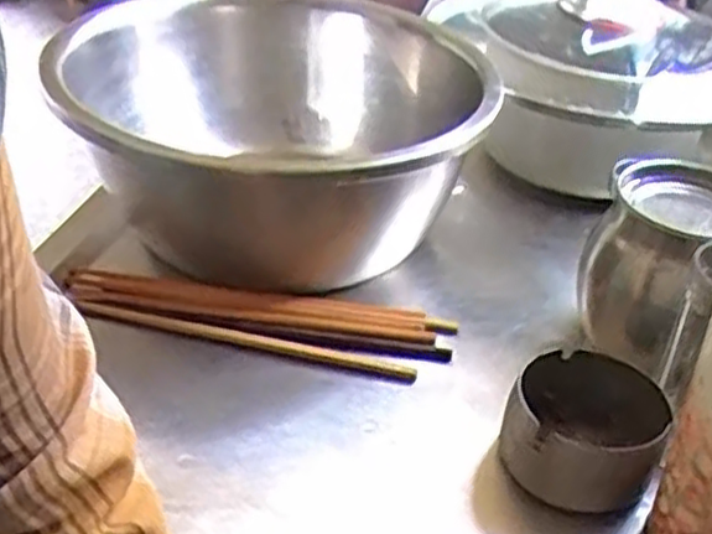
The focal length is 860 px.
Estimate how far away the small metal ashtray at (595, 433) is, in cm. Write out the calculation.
Opposite edges: (499, 429), (670, 429)
Real size ≈ 10.6 cm
Size in the image = 670 − 499 = 171 px
Distance from the camera = focal length × real size / size in the image = 860 × 10.6 / 171 = 53.3 cm
